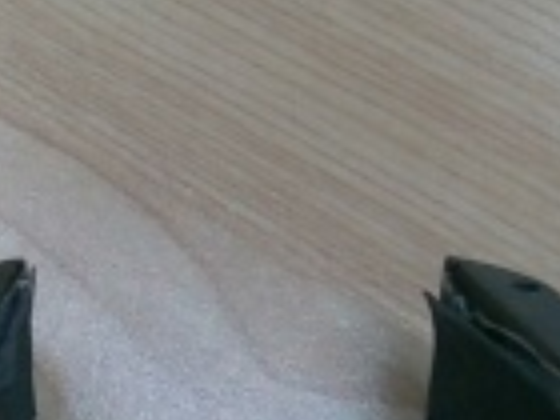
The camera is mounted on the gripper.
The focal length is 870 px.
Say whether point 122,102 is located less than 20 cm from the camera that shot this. Yes.
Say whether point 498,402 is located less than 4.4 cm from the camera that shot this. No.
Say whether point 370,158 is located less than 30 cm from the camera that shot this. Yes.
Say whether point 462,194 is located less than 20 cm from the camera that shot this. Yes.
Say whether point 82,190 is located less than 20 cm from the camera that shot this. Yes.
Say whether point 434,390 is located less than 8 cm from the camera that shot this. No.
